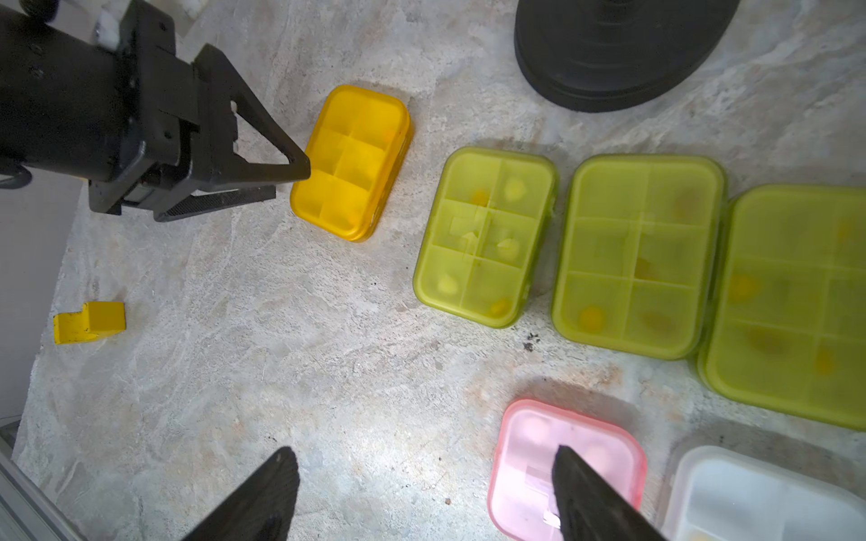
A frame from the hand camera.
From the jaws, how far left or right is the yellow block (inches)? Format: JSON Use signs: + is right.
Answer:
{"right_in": -12.7}
